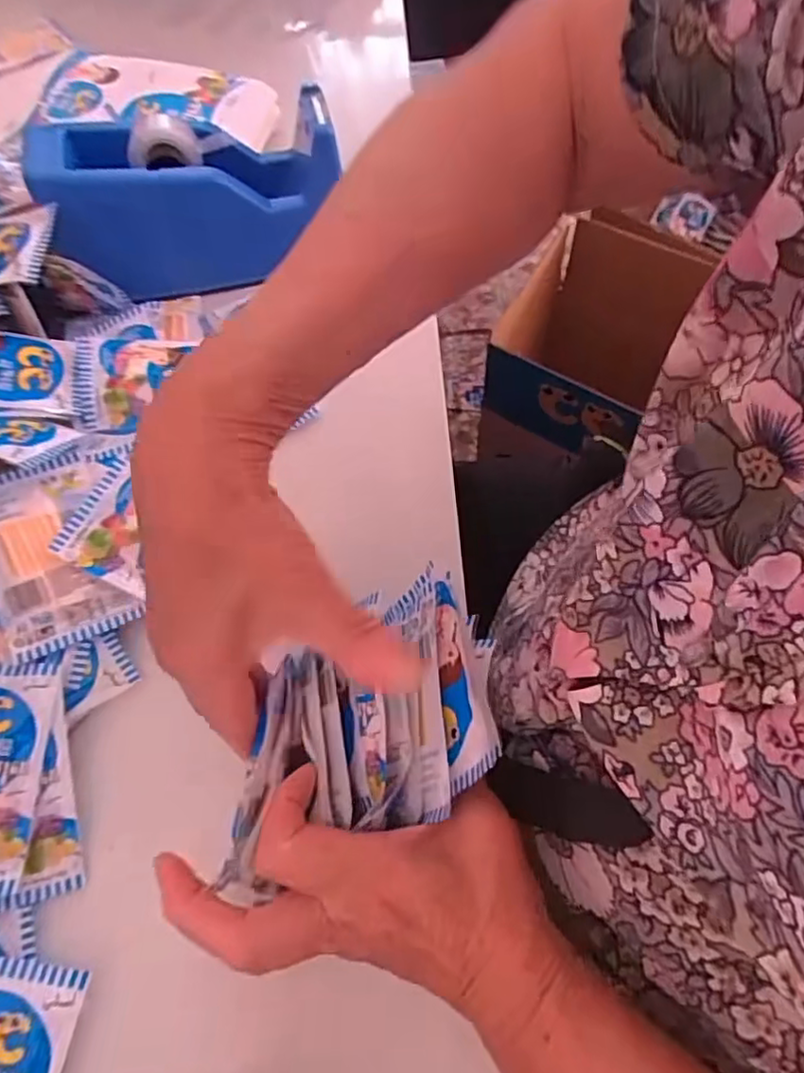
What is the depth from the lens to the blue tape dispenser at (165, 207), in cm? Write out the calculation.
Edges: (28, 192), (338, 146)
True span across the view: about 21.8 cm
Span in pixels = sqrt((338 - 28)^2 + (192 - 146)^2) = 313 px
Focal length: about 630 px
Distance = focal length * true span / span in pixels = 630 * 21.8 / 313 = 43.9 cm
